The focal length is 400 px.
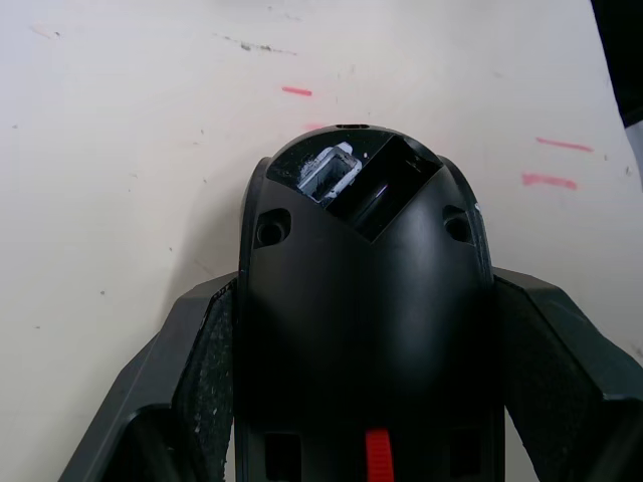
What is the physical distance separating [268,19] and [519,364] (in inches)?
6.37

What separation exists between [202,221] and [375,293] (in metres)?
0.065

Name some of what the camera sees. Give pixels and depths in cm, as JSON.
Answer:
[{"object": "small pale grey block", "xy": [327, 174], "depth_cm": 9.5}]

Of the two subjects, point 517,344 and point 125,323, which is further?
point 125,323

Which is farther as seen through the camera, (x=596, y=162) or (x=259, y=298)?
(x=596, y=162)

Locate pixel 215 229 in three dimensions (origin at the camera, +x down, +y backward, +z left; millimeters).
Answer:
(-4, -120, 33)

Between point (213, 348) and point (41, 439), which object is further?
point (41, 439)

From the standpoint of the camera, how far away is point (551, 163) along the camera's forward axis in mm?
145

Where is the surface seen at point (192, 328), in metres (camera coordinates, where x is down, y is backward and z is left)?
(0.015, -0.068, 0.023)

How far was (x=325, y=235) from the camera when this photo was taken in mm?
84

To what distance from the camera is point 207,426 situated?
2.55 inches

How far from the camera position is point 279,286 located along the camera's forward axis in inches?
3.18

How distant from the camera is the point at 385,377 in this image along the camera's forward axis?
0.244ft

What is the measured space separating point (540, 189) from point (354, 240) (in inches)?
3.58

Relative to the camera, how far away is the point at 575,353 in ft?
0.196

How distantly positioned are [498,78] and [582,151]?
44 mm

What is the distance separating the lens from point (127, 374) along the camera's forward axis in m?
0.060

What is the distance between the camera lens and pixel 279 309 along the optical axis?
7.9 cm
